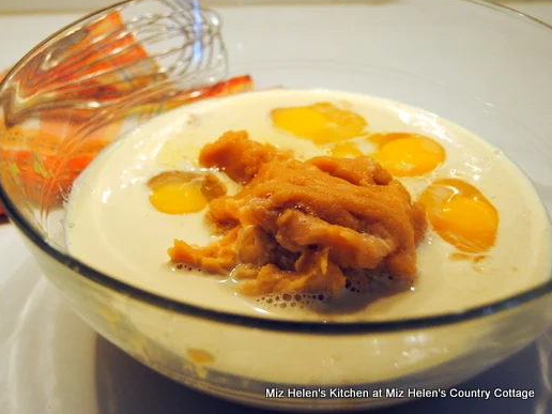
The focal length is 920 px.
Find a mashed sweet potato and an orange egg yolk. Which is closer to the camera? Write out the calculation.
Mashed sweet potato: pixel (304, 220), depth ≈ 33.0 cm
Orange egg yolk: pixel (320, 122), depth ≈ 44.3 cm
Compare the depths: 33.0 < 44.3
Closer: mashed sweet potato
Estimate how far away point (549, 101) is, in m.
0.448
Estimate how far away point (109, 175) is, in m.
0.412
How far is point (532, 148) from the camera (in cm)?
43.7
